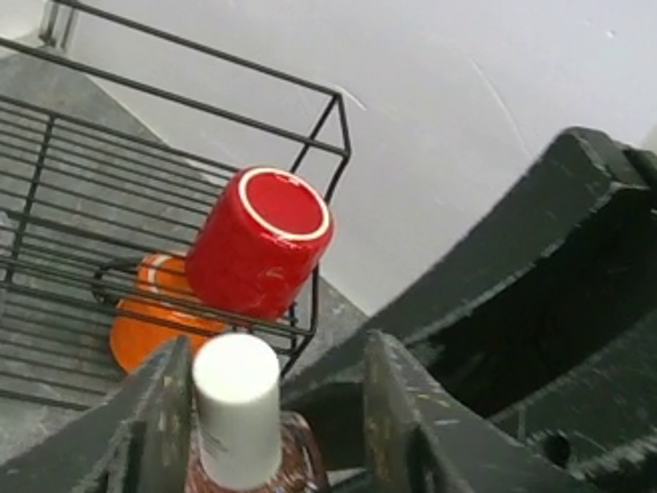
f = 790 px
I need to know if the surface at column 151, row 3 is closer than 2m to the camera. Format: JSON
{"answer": true}
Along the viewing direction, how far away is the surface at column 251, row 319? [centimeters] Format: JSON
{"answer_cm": 56.7}
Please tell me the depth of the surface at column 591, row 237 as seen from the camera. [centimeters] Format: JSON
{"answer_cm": 16.5}
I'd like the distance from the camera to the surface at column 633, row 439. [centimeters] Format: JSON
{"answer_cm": 13.9}
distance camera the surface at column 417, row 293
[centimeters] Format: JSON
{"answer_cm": 17.9}
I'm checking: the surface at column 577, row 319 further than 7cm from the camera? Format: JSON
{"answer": true}
